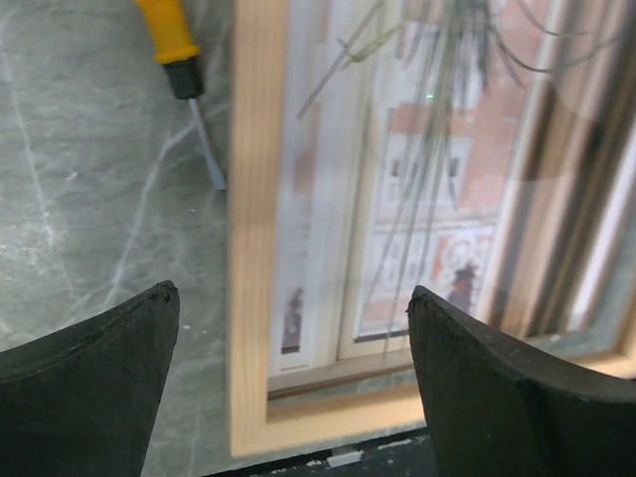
**Question:** Is the surface at column 232, row 269 nearer than 10 in to the camera or not?
**Answer:** yes

**Question:** Roughly how far is the surface at column 423, row 167 from the surface at column 225, row 72 in the actual scene? Reply in plain English.
**Answer:** My estimate is 5.0 in.

**Question:** Is it the case that the surface at column 519, row 172 is closer to the camera than the surface at column 44, row 329?
**Answer:** no

**Question:** Estimate how far the surface at column 522, row 181 lies from the surface at column 232, row 269 in the physical scene. Reply in plain English.
**Answer:** Close to 8.2 in.

**Question:** I need the actual distance from the surface at column 519, row 172 to the surface at column 12, row 375, not the on-screen one. Reply in plain English.
**Answer:** Straight line: 11.6 in.

**Question:** Looking at this photo, is the surface at column 12, row 375 farther from the camera than the surface at column 423, row 167?
**Answer:** no

